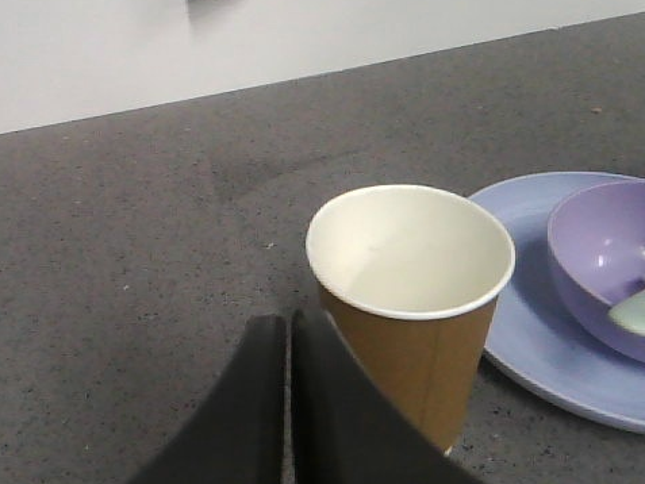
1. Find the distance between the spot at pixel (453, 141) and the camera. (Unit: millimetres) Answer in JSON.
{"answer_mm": 600}
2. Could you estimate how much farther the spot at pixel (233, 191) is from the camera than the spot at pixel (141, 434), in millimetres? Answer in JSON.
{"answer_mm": 178}
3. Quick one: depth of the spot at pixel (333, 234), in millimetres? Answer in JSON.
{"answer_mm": 318}
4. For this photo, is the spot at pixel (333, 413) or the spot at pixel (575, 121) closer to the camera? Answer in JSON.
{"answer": "spot at pixel (333, 413)"}
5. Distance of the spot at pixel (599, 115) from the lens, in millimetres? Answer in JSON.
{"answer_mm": 628}
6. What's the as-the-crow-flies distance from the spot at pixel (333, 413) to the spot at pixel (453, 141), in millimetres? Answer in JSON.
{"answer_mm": 538}
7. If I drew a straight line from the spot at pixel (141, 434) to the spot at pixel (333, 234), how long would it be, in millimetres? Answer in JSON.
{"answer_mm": 155}
